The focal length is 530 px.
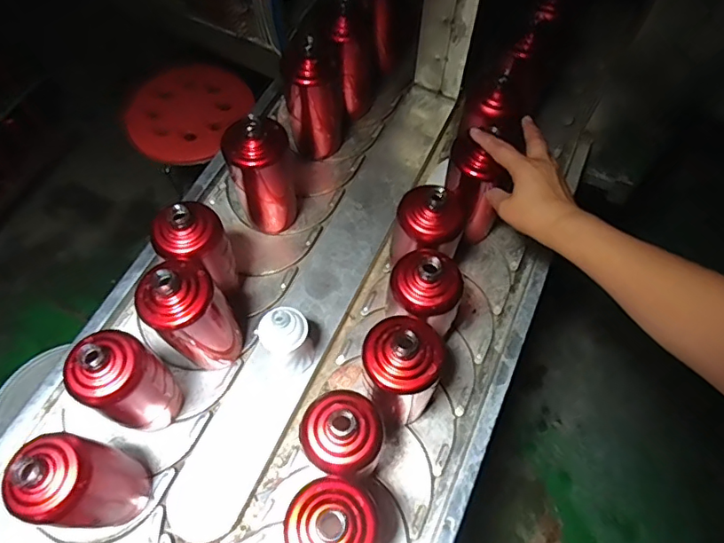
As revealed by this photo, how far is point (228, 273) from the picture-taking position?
0.699m

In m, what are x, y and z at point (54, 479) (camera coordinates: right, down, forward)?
(-0.282, 0.191, 0.481)

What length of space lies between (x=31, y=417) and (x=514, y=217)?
0.642m

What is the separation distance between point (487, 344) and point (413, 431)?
154 millimetres

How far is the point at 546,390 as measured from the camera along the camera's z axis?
4.523 ft

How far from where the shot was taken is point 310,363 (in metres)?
0.681

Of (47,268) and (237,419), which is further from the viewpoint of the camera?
(47,268)

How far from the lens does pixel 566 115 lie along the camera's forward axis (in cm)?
91.1

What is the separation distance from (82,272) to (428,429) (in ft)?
4.748

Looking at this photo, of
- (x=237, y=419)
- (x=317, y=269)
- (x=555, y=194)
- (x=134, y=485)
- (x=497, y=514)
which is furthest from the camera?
(x=497, y=514)

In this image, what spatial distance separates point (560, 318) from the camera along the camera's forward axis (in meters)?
1.449

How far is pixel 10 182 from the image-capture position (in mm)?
1544

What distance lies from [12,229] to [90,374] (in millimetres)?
1302

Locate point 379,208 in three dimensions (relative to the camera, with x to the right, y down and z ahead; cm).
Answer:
(2.6, -9.6, 79.7)

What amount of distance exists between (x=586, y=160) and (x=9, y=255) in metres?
1.581

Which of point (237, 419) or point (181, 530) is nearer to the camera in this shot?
point (181, 530)

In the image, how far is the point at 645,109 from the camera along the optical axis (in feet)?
3.125

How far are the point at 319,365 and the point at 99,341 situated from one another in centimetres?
27.2

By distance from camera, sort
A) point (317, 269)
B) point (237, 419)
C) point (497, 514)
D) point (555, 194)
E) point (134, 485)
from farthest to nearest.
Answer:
point (497, 514)
point (317, 269)
point (237, 419)
point (134, 485)
point (555, 194)

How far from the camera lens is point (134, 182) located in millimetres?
1850

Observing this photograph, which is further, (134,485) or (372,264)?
(372,264)

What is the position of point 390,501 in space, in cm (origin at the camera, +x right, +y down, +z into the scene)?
(3.4, 27.4, 62.6)

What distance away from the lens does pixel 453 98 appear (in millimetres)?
913
